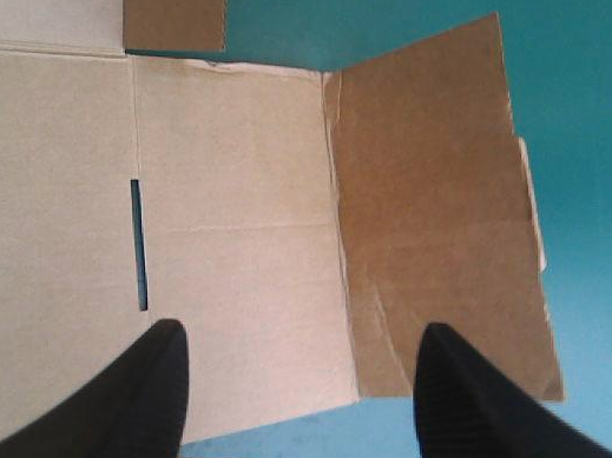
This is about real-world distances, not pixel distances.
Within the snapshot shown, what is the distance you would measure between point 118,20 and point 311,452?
22.4cm

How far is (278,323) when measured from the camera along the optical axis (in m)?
0.287

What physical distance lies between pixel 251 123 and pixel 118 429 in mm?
228

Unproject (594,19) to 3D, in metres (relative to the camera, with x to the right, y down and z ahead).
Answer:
(0.209, -0.152, 0.423)

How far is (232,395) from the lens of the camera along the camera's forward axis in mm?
272

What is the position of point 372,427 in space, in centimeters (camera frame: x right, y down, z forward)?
(3.3, 10.1, 30.1)

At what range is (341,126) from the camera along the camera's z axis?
315mm

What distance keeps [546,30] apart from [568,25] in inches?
0.92

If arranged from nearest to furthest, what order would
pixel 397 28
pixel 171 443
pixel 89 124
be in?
pixel 171 443, pixel 89 124, pixel 397 28

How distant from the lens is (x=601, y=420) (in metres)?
0.378

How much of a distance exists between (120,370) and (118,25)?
0.709ft

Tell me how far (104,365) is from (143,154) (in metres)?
0.094

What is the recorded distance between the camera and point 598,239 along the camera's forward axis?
39.8cm

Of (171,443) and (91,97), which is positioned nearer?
(171,443)

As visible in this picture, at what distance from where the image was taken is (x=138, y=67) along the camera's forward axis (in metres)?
0.269

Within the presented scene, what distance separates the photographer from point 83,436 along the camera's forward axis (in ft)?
0.252

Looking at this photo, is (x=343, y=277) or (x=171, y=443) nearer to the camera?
(x=171, y=443)

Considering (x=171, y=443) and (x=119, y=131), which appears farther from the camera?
(x=119, y=131)

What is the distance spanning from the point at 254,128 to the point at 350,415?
152 mm

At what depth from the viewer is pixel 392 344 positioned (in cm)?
29.4

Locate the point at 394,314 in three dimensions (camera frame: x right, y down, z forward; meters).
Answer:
(0.044, 0.043, 0.292)

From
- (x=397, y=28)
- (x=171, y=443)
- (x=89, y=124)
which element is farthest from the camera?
(x=397, y=28)

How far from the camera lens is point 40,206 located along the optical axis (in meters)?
0.243
